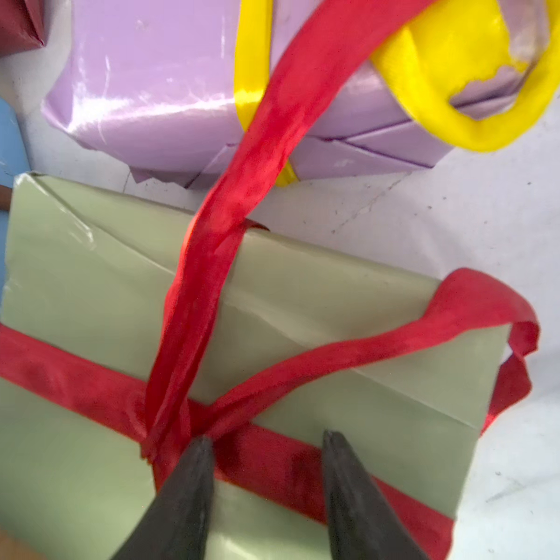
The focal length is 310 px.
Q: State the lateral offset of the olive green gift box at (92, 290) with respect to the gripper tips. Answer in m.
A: left 0.060 m
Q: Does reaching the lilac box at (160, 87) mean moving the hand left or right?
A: left
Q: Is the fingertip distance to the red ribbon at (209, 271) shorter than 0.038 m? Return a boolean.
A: false
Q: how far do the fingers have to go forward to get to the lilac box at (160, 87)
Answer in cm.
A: 4.3 cm
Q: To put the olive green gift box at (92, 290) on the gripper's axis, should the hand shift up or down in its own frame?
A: up
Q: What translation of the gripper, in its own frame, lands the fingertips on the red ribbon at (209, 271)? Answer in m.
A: left 0.017 m, up 0.045 m, forward 0.024 m
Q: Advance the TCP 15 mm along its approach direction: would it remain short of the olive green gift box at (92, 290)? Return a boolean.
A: true
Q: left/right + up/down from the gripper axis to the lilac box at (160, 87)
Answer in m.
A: left 0.031 m, up 0.092 m
